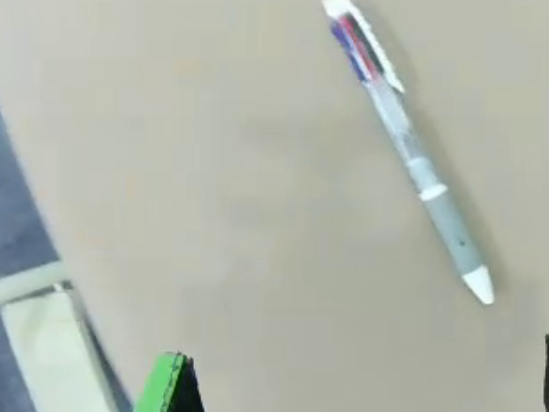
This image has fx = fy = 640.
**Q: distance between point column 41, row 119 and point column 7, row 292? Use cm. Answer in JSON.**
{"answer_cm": 91.3}

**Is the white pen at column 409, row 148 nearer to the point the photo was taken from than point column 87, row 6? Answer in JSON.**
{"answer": true}

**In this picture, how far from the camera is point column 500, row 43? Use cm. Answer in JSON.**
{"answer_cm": 24.1}

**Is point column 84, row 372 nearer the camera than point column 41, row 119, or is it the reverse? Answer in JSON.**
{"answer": "point column 41, row 119"}

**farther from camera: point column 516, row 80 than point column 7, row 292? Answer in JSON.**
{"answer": false}

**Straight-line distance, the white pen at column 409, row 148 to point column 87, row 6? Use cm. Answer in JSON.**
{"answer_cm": 17.3}

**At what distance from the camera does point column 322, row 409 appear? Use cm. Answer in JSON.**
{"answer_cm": 28.9}

